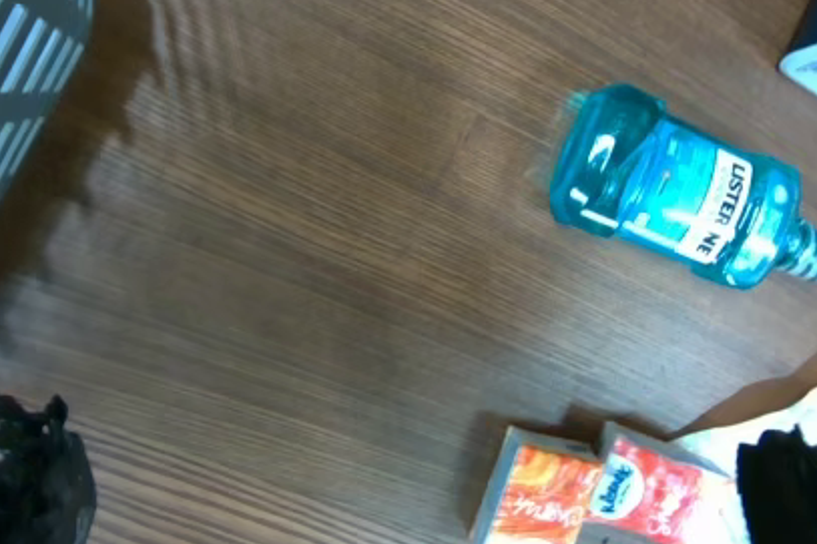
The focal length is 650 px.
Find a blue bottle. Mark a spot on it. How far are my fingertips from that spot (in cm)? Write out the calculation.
Where the fingertips would meet: pixel (416, 469), depth ~ 9.5 cm
Blue bottle: pixel (659, 187), depth ~ 32.6 cm
Forward = object depth - fingertip depth = 32.6 - 9.5 = 23.1 cm
Right of the fingertips ~ 11.9 cm
Down from the fingertips ~ -5.9 cm
Straight-line distance = sqrt(forward**2 + right**2 + down**2) = sqrt(23.1**2 + 11.9**2 + (-5.9)**2) = 26.6 cm
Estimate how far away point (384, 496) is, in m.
0.36
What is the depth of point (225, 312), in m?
0.32
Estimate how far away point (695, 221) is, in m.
0.34
